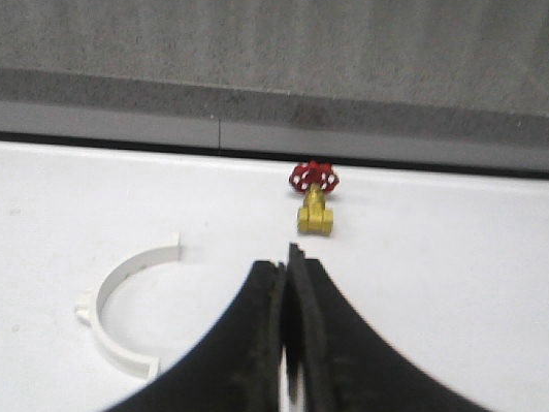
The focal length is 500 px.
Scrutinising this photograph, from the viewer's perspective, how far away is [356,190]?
1.842 feet

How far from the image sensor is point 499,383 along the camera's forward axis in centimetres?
39.1

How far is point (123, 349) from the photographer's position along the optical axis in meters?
0.390

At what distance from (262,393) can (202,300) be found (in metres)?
0.373

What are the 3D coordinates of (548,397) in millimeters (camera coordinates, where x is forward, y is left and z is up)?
(385, -204, -142)

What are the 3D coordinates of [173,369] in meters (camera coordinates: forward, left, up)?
(0.076, 0.015, -0.024)

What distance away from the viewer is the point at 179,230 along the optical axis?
0.495 meters

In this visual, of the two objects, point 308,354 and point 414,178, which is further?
point 414,178

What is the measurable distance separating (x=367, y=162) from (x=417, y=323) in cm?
22.6

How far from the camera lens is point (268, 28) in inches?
25.51

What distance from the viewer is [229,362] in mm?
78

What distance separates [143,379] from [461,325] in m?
0.258

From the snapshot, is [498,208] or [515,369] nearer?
[515,369]

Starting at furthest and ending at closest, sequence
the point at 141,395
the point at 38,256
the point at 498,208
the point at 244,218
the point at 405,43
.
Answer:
the point at 405,43
the point at 498,208
the point at 244,218
the point at 38,256
the point at 141,395

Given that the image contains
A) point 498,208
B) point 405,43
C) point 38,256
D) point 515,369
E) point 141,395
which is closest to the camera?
point 141,395

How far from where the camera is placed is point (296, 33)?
654 millimetres

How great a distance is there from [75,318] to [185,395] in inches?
14.99

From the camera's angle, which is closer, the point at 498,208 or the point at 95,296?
the point at 95,296

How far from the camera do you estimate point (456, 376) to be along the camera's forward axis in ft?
1.294

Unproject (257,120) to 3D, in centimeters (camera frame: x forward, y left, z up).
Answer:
(56.0, 1.9, 9.6)

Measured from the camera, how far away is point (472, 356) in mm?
408

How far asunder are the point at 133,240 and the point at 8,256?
0.345ft

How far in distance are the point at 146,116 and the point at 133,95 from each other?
2.9 centimetres
